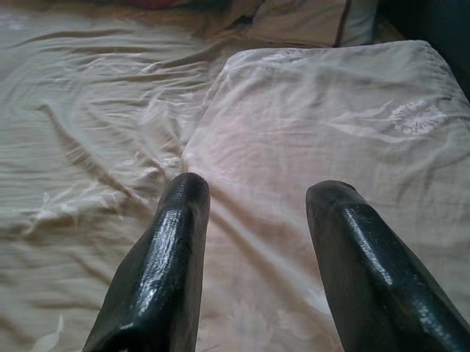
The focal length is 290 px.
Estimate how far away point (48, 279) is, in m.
0.342
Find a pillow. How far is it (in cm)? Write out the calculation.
Position in the image: (317, 22)
Edge pixels: (252, 23), (373, 23)
Apparent span = 373 - 252 = 121 px
True span ~ 28.6 cm
Distance from the camera = focal length * true span / apparent span = 290 * 28.6 / 121 = 68.5 cm
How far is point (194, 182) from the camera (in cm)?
9.3
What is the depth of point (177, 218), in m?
0.069
